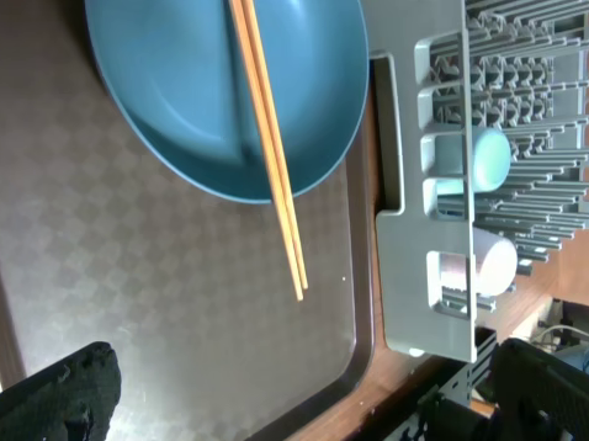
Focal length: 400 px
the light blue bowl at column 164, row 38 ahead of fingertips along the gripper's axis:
8.1 inches
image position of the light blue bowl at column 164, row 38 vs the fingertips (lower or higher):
higher
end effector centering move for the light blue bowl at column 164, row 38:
left 3.4 inches, up 2.5 inches
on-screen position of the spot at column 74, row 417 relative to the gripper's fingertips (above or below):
below
